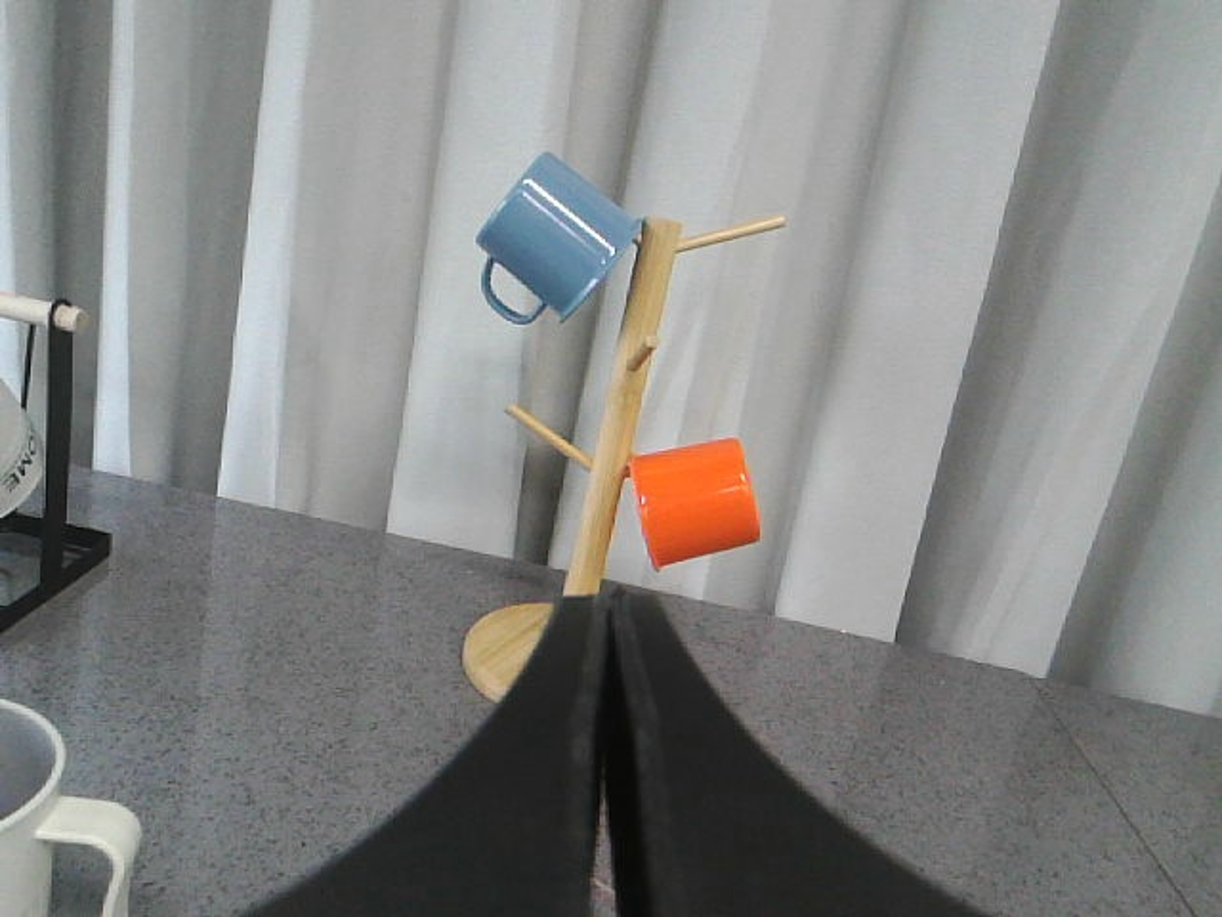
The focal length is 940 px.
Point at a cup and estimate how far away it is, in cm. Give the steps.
Location: (554, 234)
Edge pixels: (496, 207), (594, 287)
Span in pixels = sqrt((594 - 496)^2 + (287 - 207)^2) = 127 px
Actual span ≈ 6.7 cm
Depth = focal length * actual span / span in pixels = 940 * 6.7 / 127 = 49.6 cm
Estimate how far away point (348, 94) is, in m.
0.666
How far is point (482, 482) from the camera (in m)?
0.726
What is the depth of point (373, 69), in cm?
66.9
